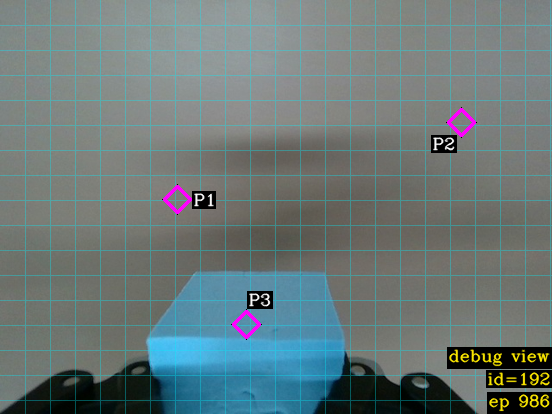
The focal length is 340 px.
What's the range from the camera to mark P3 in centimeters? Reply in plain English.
Mark P3 lies at roughly 11.1 cm from the camera.
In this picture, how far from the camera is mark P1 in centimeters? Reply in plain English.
The estimated depth of mark P1 from the camera is 32.9 cm.
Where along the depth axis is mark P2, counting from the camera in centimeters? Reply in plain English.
Mark P2 is at a depth of 31.4 cm.
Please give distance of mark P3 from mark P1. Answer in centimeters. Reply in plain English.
The direct distance between mark P3 and mark P1 works out to 24.1 cm.
